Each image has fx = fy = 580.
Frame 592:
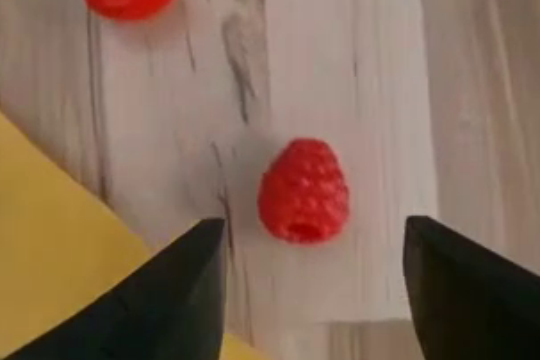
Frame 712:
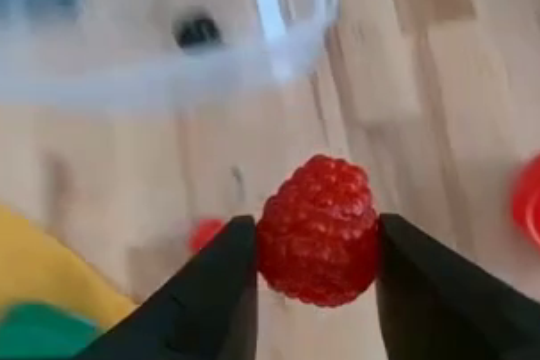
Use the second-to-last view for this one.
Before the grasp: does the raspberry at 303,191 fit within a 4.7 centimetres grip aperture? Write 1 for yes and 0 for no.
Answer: 1
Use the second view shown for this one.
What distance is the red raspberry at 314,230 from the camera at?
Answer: Relative to the camera, the red raspberry at 314,230 sits at a depth of 10.0 centimetres.
